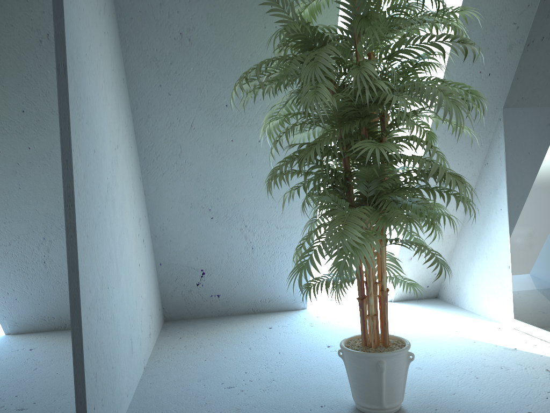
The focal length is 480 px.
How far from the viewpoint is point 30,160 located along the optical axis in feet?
3.78

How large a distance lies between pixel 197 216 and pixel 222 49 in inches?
43.8

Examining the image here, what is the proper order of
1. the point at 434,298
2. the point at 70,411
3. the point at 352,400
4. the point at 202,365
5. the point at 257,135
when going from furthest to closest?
1. the point at 434,298
2. the point at 257,135
3. the point at 202,365
4. the point at 352,400
5. the point at 70,411

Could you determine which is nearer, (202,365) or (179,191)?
(202,365)

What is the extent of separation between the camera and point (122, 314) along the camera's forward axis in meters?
2.08

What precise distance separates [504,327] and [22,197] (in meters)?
2.87

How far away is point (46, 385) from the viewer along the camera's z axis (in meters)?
1.17

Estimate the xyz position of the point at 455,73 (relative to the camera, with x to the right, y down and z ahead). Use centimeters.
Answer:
(105, -77, 276)

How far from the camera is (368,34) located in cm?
183

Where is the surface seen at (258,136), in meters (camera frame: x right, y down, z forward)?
(-0.10, -0.41, 2.83)

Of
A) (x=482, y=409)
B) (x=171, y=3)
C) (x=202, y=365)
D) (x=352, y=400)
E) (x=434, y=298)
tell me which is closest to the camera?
(x=482, y=409)

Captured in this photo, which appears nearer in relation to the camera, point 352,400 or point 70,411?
point 70,411

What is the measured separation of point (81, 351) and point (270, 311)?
2421mm

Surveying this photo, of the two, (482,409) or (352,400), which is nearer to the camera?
(482,409)

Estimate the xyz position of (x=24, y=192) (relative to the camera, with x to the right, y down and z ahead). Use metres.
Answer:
(-0.58, -0.03, 1.10)

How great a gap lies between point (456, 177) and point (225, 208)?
68.9 inches

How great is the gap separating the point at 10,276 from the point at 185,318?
2.78 metres

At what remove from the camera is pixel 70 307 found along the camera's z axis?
139 centimetres

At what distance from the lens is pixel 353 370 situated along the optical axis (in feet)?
6.21

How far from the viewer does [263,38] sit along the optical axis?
249 centimetres

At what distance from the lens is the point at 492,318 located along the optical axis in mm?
3179

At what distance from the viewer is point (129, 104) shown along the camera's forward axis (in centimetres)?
257

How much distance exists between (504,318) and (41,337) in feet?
9.21
